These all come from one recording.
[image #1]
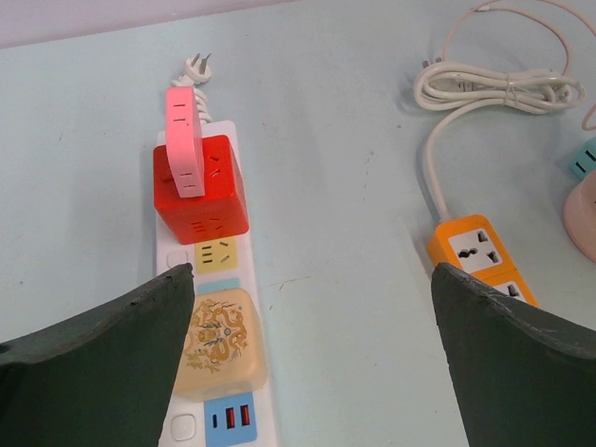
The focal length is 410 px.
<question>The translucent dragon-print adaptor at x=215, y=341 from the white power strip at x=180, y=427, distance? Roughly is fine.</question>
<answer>Somewhere around 79 mm.</answer>
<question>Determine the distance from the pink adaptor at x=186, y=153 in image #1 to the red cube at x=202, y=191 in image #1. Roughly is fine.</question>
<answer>Just about 36 mm.</answer>
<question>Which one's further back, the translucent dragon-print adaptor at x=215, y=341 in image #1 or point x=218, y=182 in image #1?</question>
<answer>The farther one is point x=218, y=182 in image #1.</answer>
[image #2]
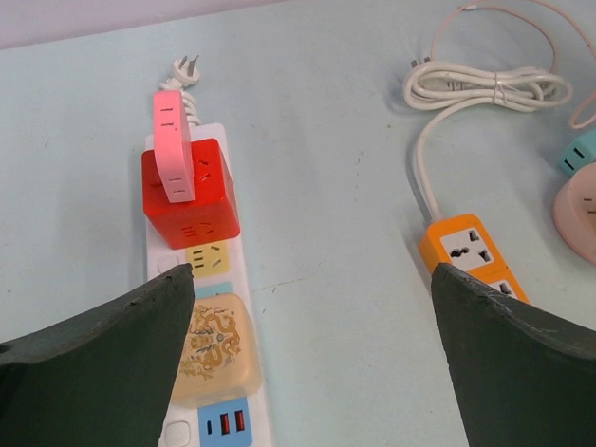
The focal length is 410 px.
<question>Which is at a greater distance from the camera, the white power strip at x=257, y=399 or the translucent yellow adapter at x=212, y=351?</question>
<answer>the white power strip</answer>
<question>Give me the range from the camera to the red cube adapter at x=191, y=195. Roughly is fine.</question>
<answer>That's 277 mm.</answer>
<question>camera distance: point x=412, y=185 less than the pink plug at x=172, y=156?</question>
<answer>Nope</answer>
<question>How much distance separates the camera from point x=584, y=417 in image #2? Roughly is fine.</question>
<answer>Its depth is about 62 mm.</answer>
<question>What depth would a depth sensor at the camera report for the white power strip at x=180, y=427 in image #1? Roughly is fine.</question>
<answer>275 mm, roughly.</answer>
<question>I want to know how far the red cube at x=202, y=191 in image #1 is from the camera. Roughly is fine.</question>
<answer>It's 280 mm away.</answer>
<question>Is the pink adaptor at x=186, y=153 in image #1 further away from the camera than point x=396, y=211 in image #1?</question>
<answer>Nope</answer>
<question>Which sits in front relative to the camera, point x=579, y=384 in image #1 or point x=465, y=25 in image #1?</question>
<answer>It's point x=579, y=384 in image #1.</answer>
